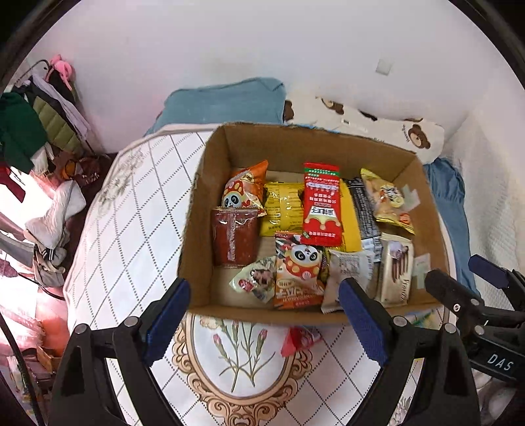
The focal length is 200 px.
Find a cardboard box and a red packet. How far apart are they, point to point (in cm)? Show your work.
Cardboard box: at (236, 145), depth ≈ 30.9 cm
Red packet: at (321, 223), depth ≈ 26.9 cm
Difference across the image ≈ 17.7 cm
Depth difference = 30.9 − 26.9 = 4.0 cm
Distance = √(difference across the image² + depth difference²) = √(17.7² + 4.0²) = 18.1 cm
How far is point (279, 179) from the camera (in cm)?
33.8
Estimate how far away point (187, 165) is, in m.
0.348
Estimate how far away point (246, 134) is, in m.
0.288
